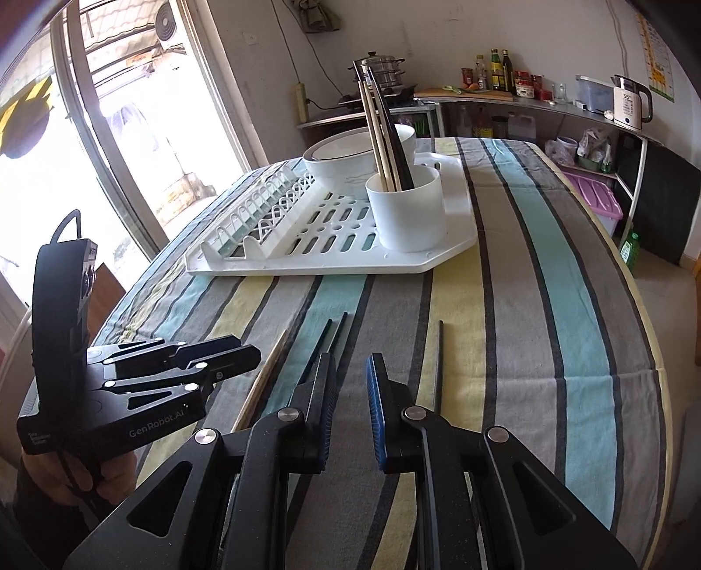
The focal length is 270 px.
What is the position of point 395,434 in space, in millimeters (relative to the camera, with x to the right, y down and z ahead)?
(14, 42, 73)

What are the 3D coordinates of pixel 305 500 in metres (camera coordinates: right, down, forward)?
(-0.026, 0.124, 0.126)

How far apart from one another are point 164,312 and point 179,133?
9.272 ft

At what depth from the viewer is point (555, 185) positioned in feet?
0.920

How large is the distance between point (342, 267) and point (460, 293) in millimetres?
103

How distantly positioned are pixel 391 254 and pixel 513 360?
13.9cm

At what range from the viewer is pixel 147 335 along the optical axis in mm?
277

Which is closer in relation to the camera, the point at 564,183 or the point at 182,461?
the point at 182,461

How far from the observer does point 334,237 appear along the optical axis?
0.976 feet

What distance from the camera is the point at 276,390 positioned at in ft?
0.609

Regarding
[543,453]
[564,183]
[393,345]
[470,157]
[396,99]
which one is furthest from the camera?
[396,99]

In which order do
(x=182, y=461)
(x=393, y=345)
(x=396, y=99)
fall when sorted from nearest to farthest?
(x=182, y=461) < (x=393, y=345) < (x=396, y=99)

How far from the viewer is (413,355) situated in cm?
18.0

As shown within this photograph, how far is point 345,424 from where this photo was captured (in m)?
0.157

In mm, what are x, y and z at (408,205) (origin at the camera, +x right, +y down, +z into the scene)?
(48, -70, 204)

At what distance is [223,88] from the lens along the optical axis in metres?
0.885

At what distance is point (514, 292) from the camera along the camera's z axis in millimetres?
190

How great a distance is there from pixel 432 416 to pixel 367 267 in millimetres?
164

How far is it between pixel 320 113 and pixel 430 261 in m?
1.507

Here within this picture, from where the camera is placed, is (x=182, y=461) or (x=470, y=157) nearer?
(x=182, y=461)

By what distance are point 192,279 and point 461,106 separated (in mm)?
1429

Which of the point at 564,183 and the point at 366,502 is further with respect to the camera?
the point at 564,183

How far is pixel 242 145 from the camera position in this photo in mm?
1100
